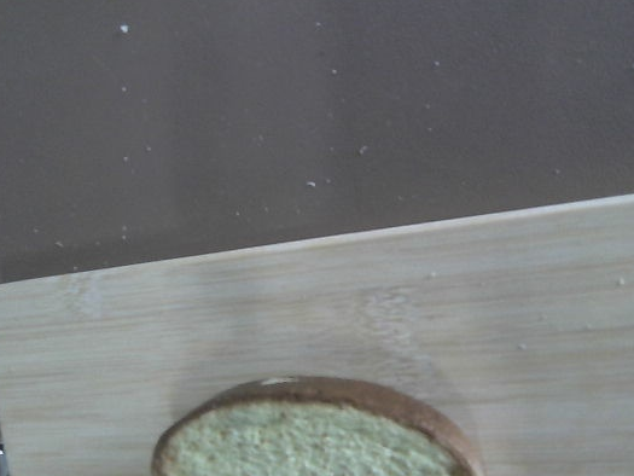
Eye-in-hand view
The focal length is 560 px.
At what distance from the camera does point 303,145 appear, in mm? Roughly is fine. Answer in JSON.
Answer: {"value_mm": 196}
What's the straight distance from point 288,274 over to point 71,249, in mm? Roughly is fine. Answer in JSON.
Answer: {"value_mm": 101}
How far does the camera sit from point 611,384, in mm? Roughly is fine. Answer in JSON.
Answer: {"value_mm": 159}
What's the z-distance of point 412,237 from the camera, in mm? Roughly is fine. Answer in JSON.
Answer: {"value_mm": 173}
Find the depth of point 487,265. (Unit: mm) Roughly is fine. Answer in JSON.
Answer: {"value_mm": 166}
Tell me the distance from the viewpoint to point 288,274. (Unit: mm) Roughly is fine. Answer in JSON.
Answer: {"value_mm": 186}
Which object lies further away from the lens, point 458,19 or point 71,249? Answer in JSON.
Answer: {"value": "point 71,249"}
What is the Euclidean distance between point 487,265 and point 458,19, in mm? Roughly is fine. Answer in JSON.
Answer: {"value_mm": 79}
